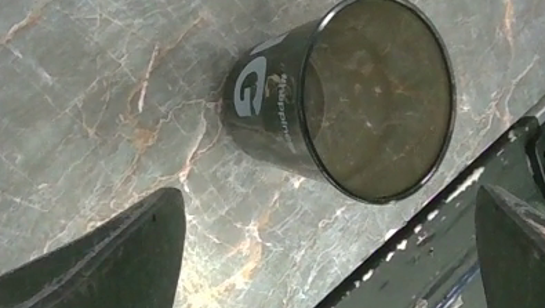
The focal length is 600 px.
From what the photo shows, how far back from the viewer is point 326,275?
352mm

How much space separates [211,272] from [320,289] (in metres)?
0.07

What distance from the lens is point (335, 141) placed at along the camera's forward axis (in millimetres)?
316

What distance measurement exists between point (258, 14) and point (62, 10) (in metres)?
0.10

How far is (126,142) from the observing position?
11.25 inches

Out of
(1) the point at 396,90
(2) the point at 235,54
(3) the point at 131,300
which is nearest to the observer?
(3) the point at 131,300

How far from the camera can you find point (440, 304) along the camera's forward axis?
15.92 inches

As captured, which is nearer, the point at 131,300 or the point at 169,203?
the point at 131,300

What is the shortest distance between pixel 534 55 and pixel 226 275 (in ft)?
1.01

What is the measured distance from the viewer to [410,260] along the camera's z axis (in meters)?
0.39

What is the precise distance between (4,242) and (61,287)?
0.621 feet

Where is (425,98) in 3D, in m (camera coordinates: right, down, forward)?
(0.073, -0.026, 0.276)

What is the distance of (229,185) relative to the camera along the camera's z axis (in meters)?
0.32

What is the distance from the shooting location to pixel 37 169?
266 mm

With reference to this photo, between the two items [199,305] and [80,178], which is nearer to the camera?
[80,178]

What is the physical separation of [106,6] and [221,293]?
152 millimetres

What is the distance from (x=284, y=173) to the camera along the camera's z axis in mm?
334

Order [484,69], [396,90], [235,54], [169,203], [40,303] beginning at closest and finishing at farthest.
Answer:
[40,303], [169,203], [396,90], [235,54], [484,69]

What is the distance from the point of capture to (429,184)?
1.301 ft

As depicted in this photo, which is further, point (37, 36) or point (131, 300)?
point (37, 36)

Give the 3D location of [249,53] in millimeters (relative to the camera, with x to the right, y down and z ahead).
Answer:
(-11, -51, 303)

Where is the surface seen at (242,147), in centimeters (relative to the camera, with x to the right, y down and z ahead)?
(-1.4, -0.4, 30.7)

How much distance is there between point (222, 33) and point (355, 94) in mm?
76
